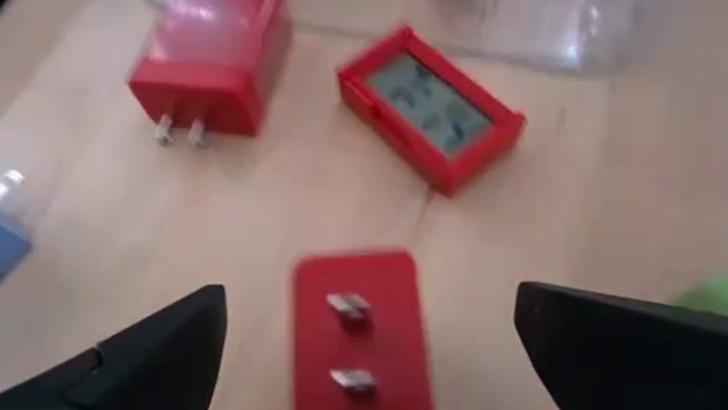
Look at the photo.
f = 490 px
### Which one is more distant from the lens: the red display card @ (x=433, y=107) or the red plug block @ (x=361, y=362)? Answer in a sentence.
Comparing the red display card @ (x=433, y=107) with the red plug block @ (x=361, y=362), the object at greater depth is the red display card.

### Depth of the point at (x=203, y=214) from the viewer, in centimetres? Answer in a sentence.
The point at (x=203, y=214) has a depth from the camera of 17.6 centimetres.

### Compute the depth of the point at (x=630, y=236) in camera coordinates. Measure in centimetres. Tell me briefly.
The point at (x=630, y=236) is at a depth of 16.4 centimetres.

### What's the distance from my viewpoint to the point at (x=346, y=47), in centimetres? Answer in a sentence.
The distance between the lens and the point at (x=346, y=47) is 21.0 centimetres.

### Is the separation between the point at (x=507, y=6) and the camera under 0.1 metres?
No.

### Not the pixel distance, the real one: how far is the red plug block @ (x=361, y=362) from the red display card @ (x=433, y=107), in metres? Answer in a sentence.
The distance from the red plug block @ (x=361, y=362) to the red display card @ (x=433, y=107) is 0.108 metres.

